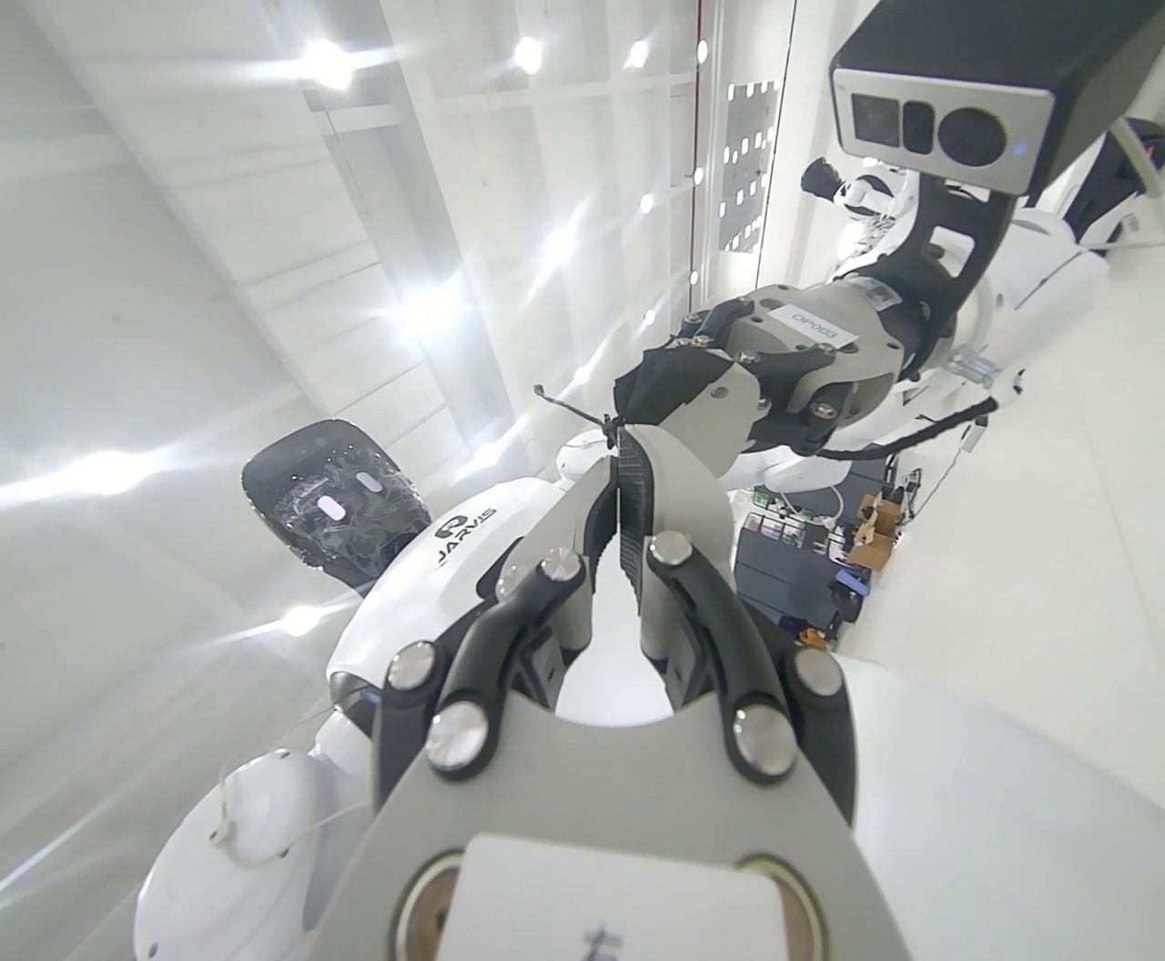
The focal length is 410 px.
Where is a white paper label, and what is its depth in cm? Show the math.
Pixel: (528, 899)
Edges: (454, 897), (779, 897)
Apparent span = 779 − 454 = 325 px
Actual span ≈ 3.7 cm
Distance = focal length × actual span / apparent span = 410 × 3.7 / 325 = 4.7 cm
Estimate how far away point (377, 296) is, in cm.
390.7
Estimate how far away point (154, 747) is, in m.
3.201
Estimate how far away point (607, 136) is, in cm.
524.1
